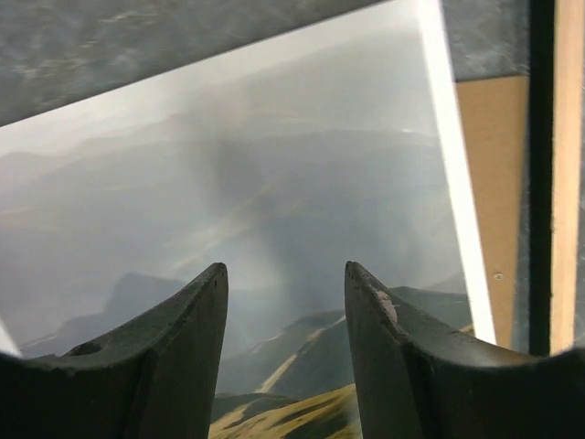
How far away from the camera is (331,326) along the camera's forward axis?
24.9 centimetres

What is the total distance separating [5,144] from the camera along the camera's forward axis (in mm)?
208

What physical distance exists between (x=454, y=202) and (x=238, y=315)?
0.147m

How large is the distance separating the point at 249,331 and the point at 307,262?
58 millimetres

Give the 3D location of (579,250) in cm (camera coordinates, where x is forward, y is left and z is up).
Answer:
(24.4, -17.8, -1.9)

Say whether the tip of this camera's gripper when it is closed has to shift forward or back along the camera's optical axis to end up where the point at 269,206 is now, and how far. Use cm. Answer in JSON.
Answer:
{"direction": "forward", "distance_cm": 7.6}

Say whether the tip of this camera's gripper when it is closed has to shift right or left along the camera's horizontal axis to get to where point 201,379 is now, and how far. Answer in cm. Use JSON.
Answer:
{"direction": "left", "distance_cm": 2.0}

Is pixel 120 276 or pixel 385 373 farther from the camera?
pixel 120 276

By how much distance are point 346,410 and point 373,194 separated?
0.150m

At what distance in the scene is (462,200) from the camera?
0.231 meters

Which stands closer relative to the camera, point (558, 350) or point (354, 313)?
point (354, 313)

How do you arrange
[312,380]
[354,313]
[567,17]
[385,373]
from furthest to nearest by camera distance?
[312,380] > [567,17] > [354,313] > [385,373]

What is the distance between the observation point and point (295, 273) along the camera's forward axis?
23.8 cm

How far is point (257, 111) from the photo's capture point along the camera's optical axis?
210 millimetres

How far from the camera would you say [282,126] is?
0.213 metres

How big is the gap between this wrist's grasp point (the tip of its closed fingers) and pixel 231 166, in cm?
8.9

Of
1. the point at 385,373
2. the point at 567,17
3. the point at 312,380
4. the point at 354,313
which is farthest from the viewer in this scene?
the point at 312,380

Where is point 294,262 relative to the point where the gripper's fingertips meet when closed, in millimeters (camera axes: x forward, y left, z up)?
(87, -4, -6)

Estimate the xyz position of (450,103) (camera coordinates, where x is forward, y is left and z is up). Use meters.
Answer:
(0.215, -0.086, 0.063)

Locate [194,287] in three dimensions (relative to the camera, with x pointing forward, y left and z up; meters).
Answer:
(0.114, 0.028, -0.020)

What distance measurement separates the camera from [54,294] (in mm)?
233

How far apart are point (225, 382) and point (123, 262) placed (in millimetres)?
101

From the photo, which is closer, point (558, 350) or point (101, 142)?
point (101, 142)

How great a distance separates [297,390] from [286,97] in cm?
18.4

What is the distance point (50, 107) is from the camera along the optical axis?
20.4 centimetres

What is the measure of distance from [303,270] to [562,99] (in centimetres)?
17.3

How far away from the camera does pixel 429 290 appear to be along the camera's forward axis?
24.7 cm
